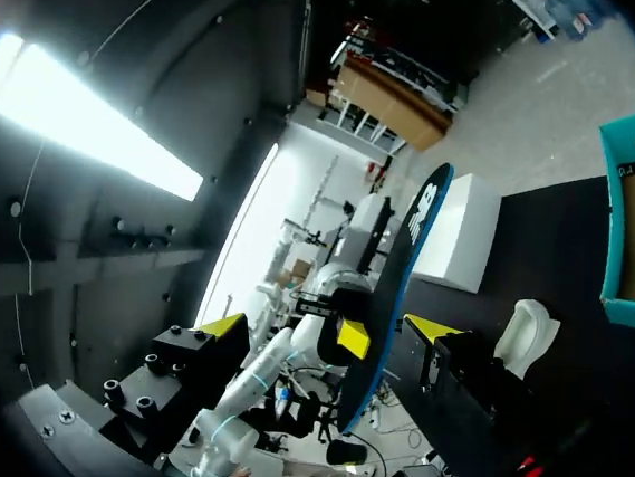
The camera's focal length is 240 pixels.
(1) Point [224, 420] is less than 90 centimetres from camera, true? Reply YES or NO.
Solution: YES.
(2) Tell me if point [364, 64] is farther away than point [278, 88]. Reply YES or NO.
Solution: NO.
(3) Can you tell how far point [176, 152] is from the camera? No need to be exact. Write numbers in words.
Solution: Two hundred ninety centimetres.
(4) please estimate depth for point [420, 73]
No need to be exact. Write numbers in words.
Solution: Two hundred fifty-four centimetres.
